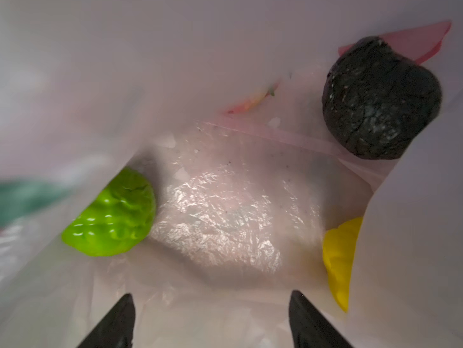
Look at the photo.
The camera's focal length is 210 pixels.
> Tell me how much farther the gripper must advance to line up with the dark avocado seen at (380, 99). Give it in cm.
7.5 cm
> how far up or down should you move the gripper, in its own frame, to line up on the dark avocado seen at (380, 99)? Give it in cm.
up by 6.9 cm
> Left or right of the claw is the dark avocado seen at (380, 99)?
right
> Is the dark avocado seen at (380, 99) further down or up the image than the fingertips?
up
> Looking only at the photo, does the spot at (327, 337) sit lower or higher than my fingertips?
lower
